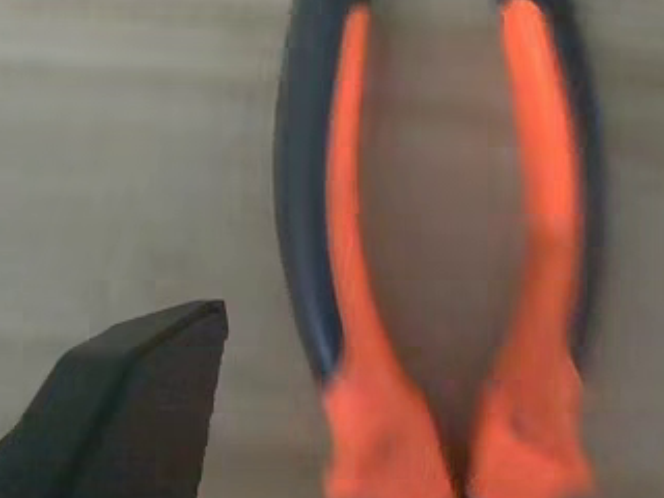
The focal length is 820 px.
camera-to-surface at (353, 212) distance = 12.1 cm
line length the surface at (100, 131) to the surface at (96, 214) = 1.3 cm
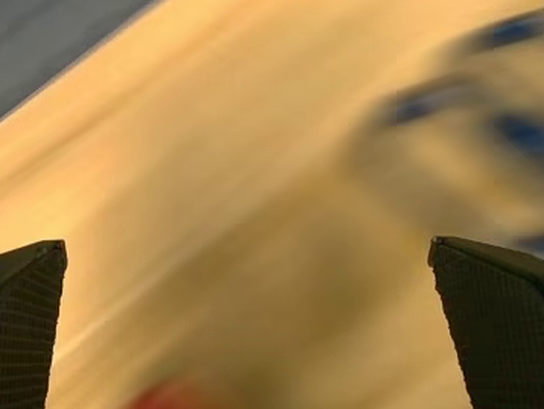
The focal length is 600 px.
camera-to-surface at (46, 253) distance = 9.3 cm
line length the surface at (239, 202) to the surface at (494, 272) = 12.9 cm
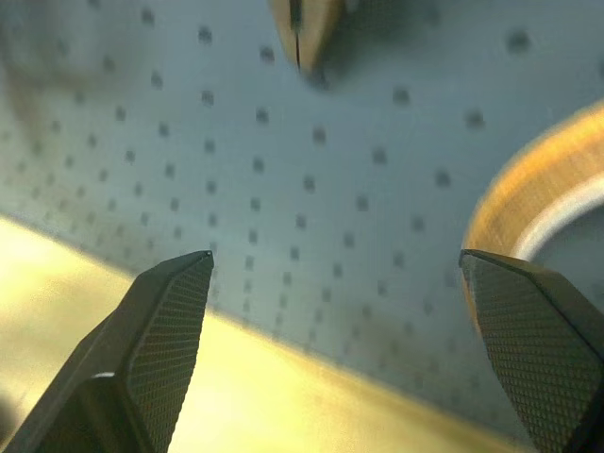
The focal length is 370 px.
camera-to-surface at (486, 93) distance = 11.6 cm
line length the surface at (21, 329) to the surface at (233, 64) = 23.4 cm
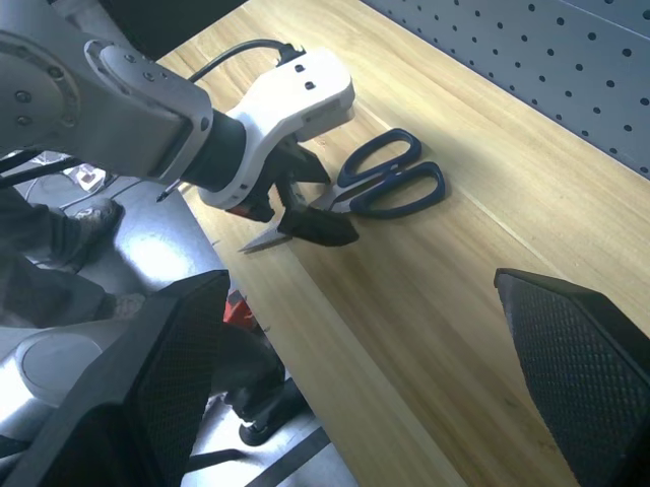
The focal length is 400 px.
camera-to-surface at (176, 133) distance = 20.8 cm
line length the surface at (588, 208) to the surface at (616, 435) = 26.3 cm
